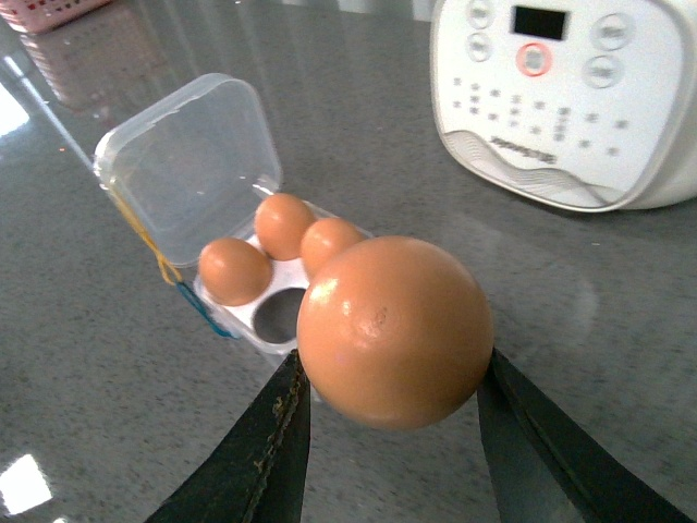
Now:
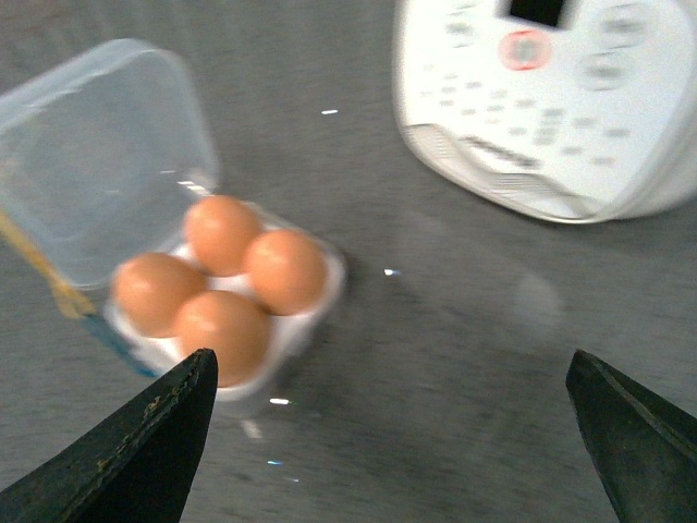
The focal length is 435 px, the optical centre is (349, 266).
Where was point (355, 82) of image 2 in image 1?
[405, 101]
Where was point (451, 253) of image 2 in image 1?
[483, 243]
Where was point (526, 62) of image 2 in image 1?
[535, 70]
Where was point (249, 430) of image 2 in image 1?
hidden
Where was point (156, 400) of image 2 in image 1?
on the gripper
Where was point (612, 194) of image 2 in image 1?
[626, 182]
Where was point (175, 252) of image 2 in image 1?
[247, 240]
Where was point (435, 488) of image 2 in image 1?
[455, 436]
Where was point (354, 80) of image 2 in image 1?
[405, 99]
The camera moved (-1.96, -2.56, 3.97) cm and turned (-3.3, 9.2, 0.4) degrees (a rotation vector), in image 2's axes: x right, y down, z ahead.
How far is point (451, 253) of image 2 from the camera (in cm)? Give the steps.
In image 1: (483, 243)
Lens distortion: small
Without the rotation = (483, 243) rotated by (3.3, -9.2, -0.4) degrees = (410, 218)
Disparity in x = 410 − 451 = -41 px
Pixels from centre = 410 − 349 = 61 px
Depth = (focal length × move right − pixels from centre × move ahead) ÷ disparity = (435 × (-1.96) − 61 × 3.97) ÷ (-41) = (-852.6 − 242.17) ÷ (-41) = -1094.77 ÷ (-41) = 26.7 cm
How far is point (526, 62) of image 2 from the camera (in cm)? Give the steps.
In image 1: (535, 70)
Lens distortion: small
Without the rotation = (535, 70) rotated by (3.3, -9.2, -0.4) degrees = (459, 49)
Disparity in x = 459 − 526 = -67 px
Pixels from centre = 459 − 349 = 110 px
Depth = (focal length × move right − pixels from centre × move ahead) ÷ disparity = (435 × (-1.96) − 110 × 3.97) ÷ (-67) = (-852.6 − 436.7) ÷ (-67) = -1289.3 ÷ (-67) = 19.2 cm
